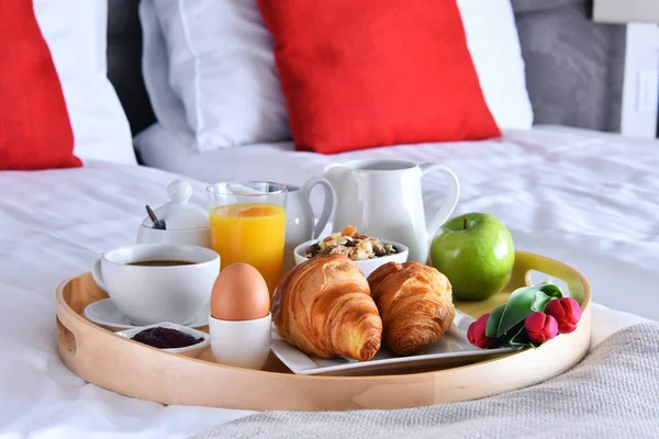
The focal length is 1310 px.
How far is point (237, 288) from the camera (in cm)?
112.1
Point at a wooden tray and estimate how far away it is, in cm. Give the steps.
Pixel: (306, 392)
Opposite edges: (69, 366), (588, 348)
Span in pixels = sqrt((588 - 69)^2 + (366 - 348)^2) = 519 px
Physical span: about 43.1 cm
Distance from the camera = focal length * physical span / span in pixels = 1310 * 43.1 / 519 = 108.8 cm
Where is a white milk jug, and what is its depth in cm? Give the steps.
Pixel: (390, 201)
Opposite edges: (324, 175), (447, 218)
Span in pixels = sqrt((447 - 324)^2 + (218 - 175)^2) = 130 px
Physical span: about 13.6 cm
Distance from the camera = focal length * physical span / span in pixels = 1310 * 13.6 / 130 = 137.0 cm
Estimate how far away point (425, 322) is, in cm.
114.7
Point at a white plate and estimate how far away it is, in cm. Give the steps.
Pixel: (387, 359)
Opposite edges: (281, 361), (514, 348)
Span in pixels = sqrt((514 - 281)^2 + (361 - 348)^2) = 233 px
Physical span: about 20.0 cm
Distance from the camera = focal length * physical span / span in pixels = 1310 * 20.0 / 233 = 112.4 cm
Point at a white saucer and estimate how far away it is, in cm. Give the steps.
Pixel: (123, 321)
Opposite edges: (84, 313), (208, 321)
Span in pixels = sqrt((208 - 84)^2 + (321 - 313)^2) = 124 px
Physical span: about 11.8 cm
Distance from the camera = focal length * physical span / span in pixels = 1310 * 11.8 / 124 = 124.7 cm
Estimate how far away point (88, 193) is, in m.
1.821
